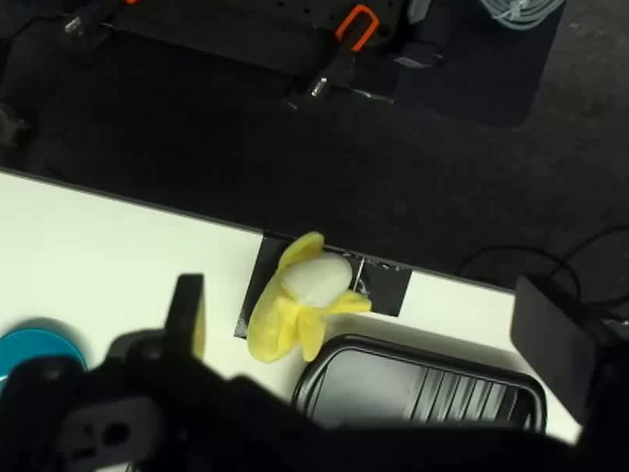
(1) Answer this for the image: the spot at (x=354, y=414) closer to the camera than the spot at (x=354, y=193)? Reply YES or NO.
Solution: YES.
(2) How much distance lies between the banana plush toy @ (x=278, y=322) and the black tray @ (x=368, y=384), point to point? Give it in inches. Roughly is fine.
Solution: 6
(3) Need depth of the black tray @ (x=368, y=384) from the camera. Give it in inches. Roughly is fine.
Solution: 23
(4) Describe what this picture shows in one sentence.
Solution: A soft toy shaped like a peeled banana lies on a white surface next to a black ridged tray, with dark gripper parts in the foreground and a dark area beyond.
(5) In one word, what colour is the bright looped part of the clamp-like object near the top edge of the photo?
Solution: Orange
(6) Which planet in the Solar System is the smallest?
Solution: Mercury
